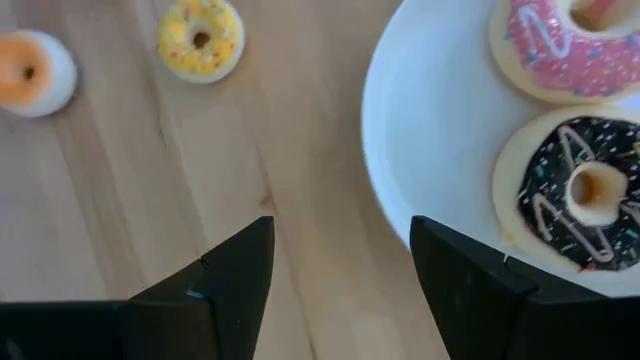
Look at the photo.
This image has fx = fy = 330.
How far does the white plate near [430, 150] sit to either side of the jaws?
right 2.0 inches
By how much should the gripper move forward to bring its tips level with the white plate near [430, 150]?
about 3.0 inches
